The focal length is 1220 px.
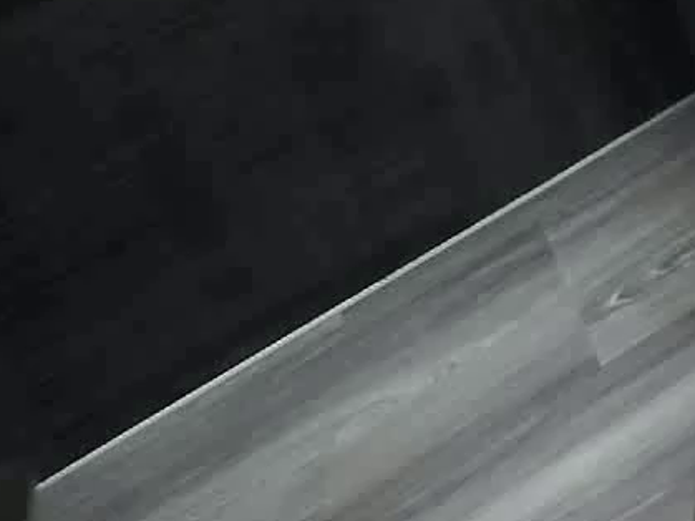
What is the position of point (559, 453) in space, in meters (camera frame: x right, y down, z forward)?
(0.297, 0.278, 1.791)

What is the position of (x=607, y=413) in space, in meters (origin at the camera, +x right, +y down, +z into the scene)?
(0.366, 0.224, 1.819)

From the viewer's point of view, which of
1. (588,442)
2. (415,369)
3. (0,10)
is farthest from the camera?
(588,442)

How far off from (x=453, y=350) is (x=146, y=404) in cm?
44.0

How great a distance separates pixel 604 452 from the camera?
71.62 inches

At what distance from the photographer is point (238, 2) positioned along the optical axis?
1563 millimetres

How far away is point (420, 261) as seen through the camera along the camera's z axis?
1.685m

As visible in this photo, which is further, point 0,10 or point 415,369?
point 415,369

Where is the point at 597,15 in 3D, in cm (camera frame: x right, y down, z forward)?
(33.0, -32.7, 178.5)

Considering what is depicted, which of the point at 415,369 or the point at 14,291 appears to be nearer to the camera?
the point at 14,291

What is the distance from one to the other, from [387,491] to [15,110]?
71.3cm

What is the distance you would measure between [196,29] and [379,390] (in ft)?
1.750

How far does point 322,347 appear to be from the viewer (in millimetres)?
1631

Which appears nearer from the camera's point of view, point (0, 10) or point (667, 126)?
point (0, 10)

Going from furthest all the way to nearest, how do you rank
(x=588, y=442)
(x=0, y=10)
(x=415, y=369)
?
(x=588, y=442) → (x=415, y=369) → (x=0, y=10)

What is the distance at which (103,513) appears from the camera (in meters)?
1.517

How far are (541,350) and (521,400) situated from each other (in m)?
0.075

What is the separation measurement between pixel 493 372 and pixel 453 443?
11.3 centimetres

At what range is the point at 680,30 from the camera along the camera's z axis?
1.840 m

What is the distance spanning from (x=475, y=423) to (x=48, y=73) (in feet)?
2.465

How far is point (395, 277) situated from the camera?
167.2cm

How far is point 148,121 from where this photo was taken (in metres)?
1.519

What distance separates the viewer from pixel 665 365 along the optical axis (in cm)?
185.6
